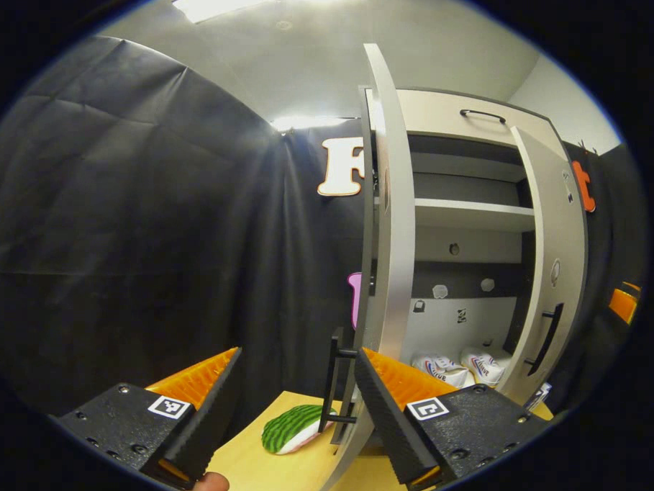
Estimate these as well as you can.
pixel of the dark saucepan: no dark saucepan visible
range to the shoe cabinet at pixel (462,203) (centimetres): 36.3
depth difference (the surface at (343,288) farther than the surface at (132,319)) (centimetres): 57.8
